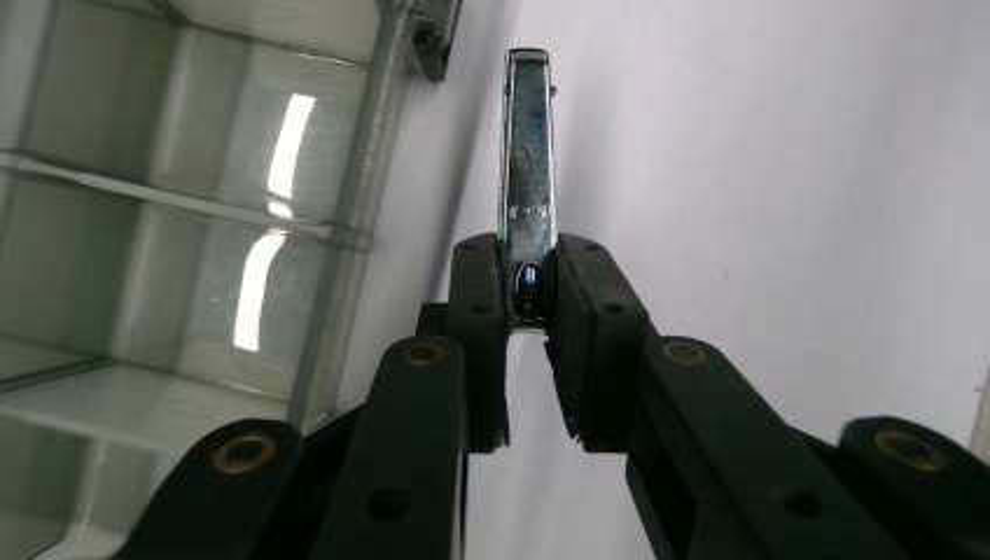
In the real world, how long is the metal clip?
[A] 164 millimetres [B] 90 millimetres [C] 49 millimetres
C
